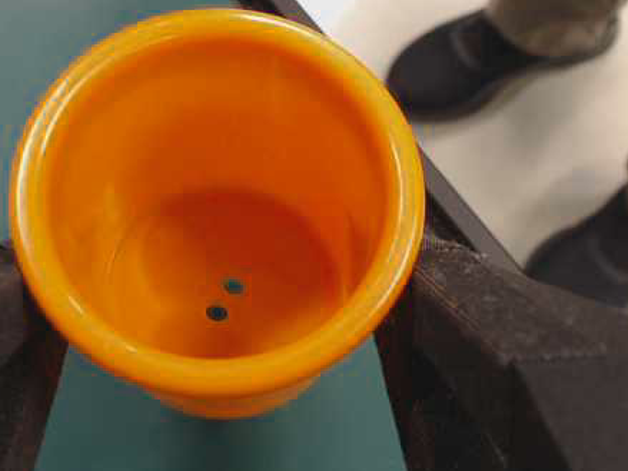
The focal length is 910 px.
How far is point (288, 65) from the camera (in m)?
0.13
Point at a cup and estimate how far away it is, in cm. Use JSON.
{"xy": [218, 206], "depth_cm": 16.3}
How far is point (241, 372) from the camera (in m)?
0.11
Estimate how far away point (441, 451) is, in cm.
12.2
